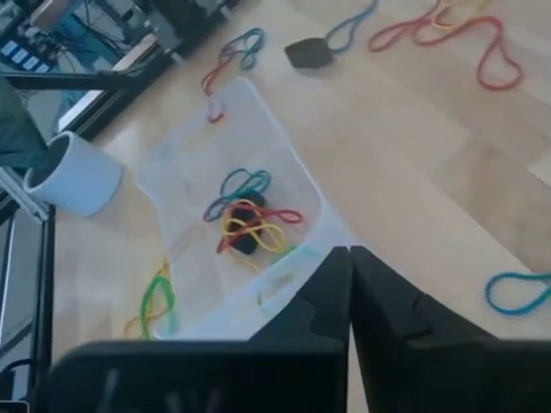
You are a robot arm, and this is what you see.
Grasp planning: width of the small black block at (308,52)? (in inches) In reality, the small black block at (308,52) is 1.3 inches wide.
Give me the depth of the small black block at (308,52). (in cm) Relative to the camera, the small black block at (308,52) sits at a depth of 40.4 centimeters.
